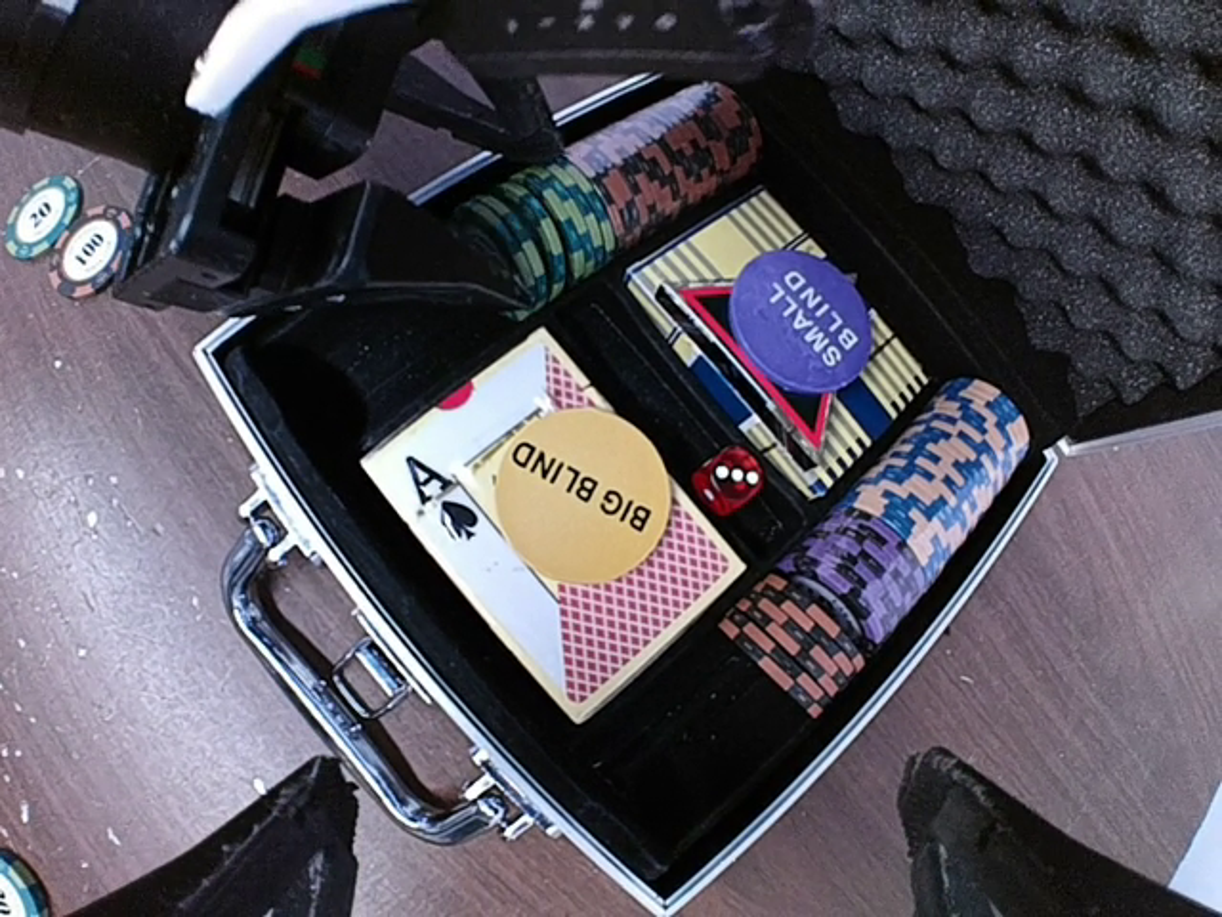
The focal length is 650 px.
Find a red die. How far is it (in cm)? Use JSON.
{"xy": [728, 482], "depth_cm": 18.8}
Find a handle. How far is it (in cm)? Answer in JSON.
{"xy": [440, 826], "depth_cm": 15.4}
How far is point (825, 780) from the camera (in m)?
0.193
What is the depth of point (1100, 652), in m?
0.227
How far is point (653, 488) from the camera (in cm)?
17.3
